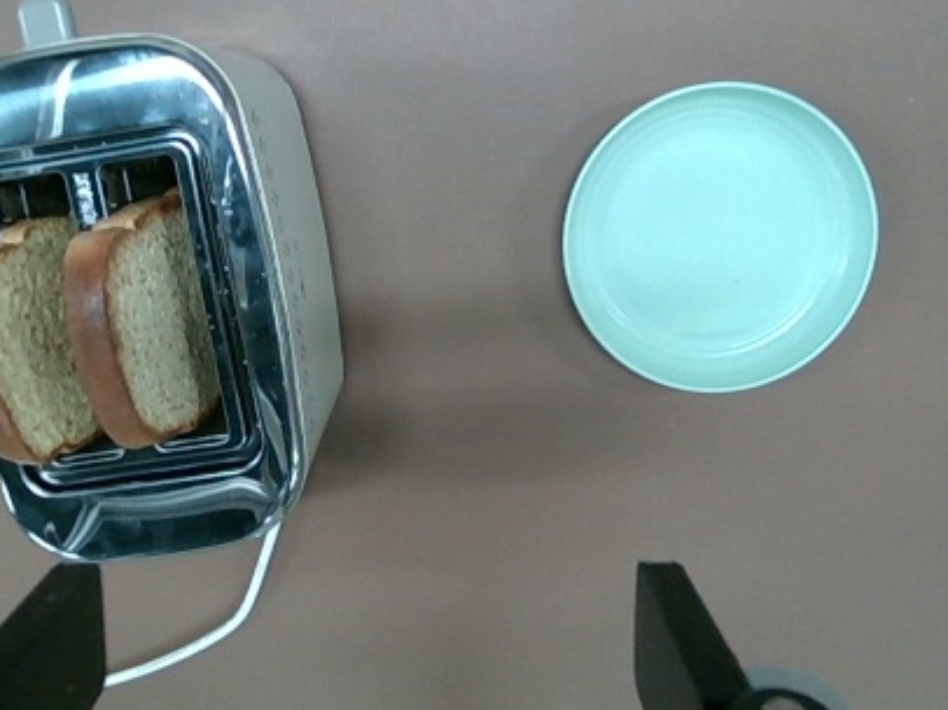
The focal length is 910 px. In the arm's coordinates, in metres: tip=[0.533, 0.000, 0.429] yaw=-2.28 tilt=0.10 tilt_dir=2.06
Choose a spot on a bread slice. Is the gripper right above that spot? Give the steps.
Bread slice: at (134, 300)
Spot straight below the gripper: (437, 214)
Error right in the picture ≈ -0.126 m
Error up in the picture ≈ -0.003 m
Picture right, in the arm's axes = (cos(yaw), sin(yaw)) = (cos(-2.28), sin(-2.28)) = (-0.651, -0.759)
Picture up, in the arm's axes = (-sin(yaw), cos(yaw)) = (0.759, -0.651)
Move = error right × picture right + error up × picture up = -0.126 × (-0.651, -0.759) + (-0.003) × (0.759, -0.651) = (0.080, 0.098) m
Target = tip + move = (0.533, 0.000) + (0.080, 0.098) = (0.613, 0.098) m
Length of the move = √(0.080² + 0.098²) = 0.127 m
Lined up (within 0.02 m)? 0.127 ≥ 0.02, so no
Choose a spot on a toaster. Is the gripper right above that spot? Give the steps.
Toaster: at (73, 124)
Spot straight below the gripper: (437, 214)
Error right in the picture ≈ -0.158 m
Error up in the picture ≈ 0.072 m
Picture right, in the arm's axes = (cos(yaw), sin(yaw)) = (cos(-2.28), sin(-2.28)) = (-0.651, -0.759)
Picture up, in the arm's axes = (-sin(yaw), cos(yaw)) = (0.759, -0.651)
Move = error right × picture right + error up × picture up = -0.158 × (-0.651, -0.759) + 0.072 × (0.759, -0.651) = (0.158, 0.073) m
Target = tip + move = (0.533, 0.000) + (0.158, 0.073) = (0.691, 0.073) m
Length of the move = √(0.158² + 0.073²) = 0.174 m
Lined up (within 0.02 m)? 0.174 ≥ 0.02, so no
